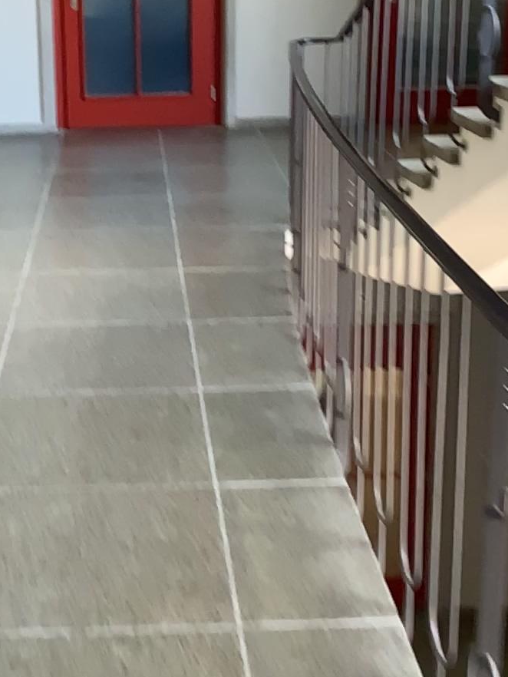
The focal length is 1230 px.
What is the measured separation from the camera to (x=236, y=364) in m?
4.36

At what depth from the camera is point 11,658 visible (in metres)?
2.70

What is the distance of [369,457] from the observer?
3.30m

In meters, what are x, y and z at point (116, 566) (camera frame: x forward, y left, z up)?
(3.06, 0.34, -0.55)

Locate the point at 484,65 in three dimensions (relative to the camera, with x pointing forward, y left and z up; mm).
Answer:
(4417, -832, 983)

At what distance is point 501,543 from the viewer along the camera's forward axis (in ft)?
6.75

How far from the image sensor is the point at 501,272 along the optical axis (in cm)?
499

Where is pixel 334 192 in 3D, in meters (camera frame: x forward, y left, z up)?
(3.39, -0.22, 0.40)

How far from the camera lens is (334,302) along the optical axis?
355 cm

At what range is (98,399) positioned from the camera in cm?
402

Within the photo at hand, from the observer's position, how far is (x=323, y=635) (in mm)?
2825

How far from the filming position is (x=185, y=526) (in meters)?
3.27
